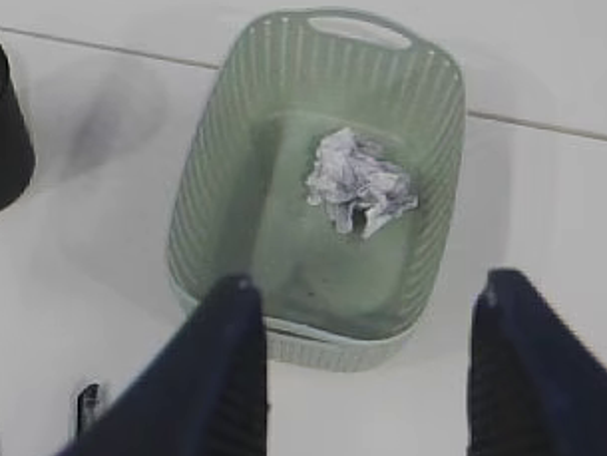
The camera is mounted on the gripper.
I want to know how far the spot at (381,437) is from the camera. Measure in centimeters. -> 59.2
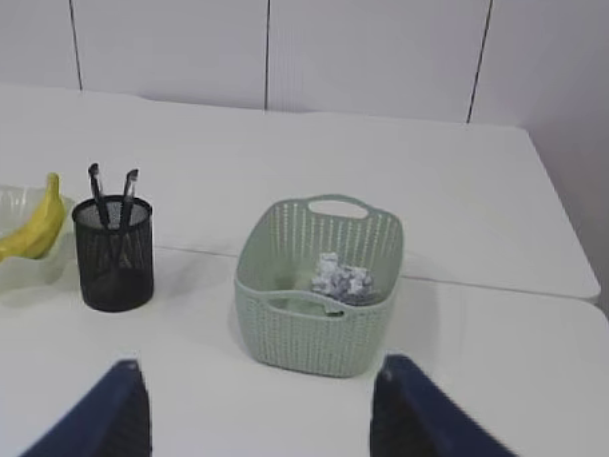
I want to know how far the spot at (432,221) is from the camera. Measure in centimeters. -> 92.6
